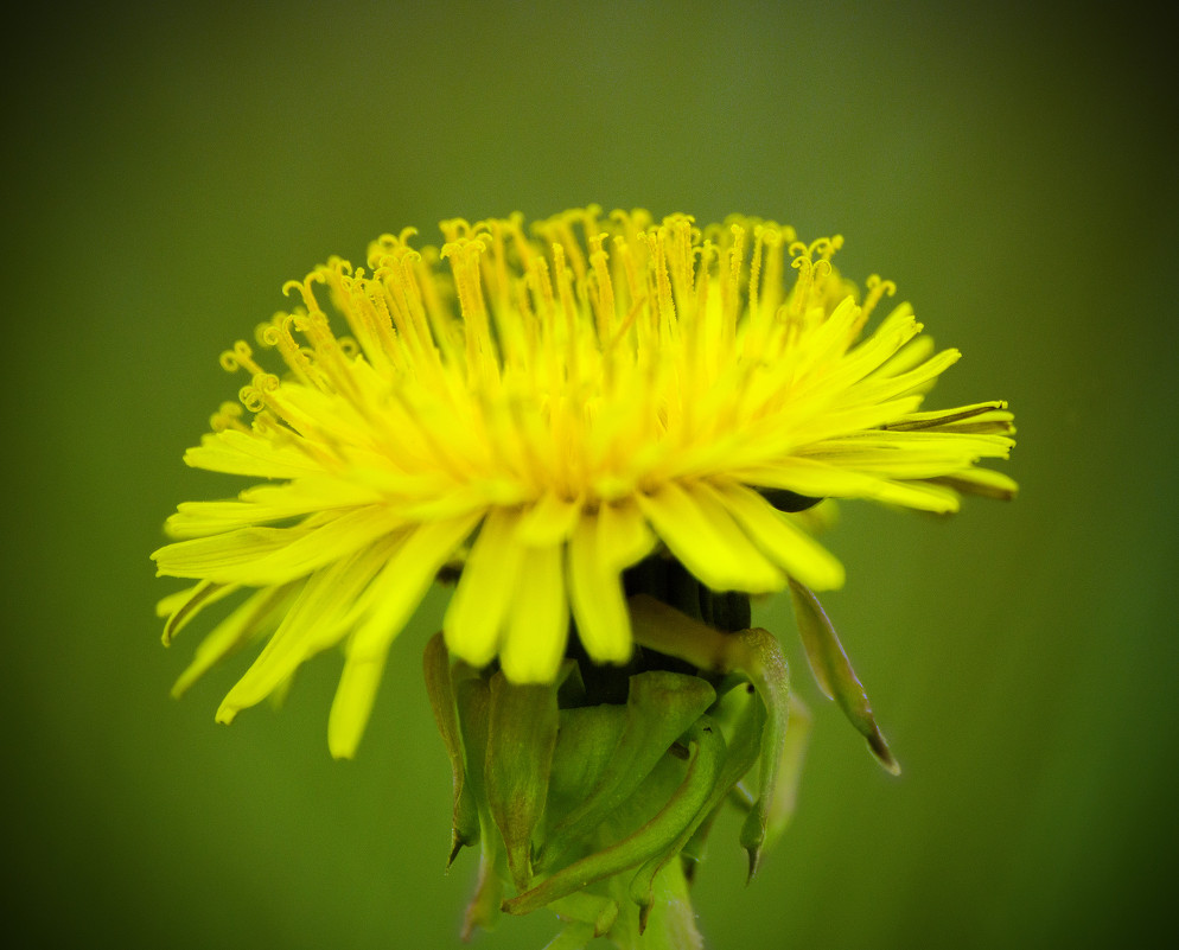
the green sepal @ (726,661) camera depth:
6.3 cm
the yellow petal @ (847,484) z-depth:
6.0 cm
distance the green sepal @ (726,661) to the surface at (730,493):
0.8 cm
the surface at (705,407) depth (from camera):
6.3 cm
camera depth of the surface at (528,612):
5.8 cm
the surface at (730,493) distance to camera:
6.4 cm
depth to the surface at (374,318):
7.4 cm
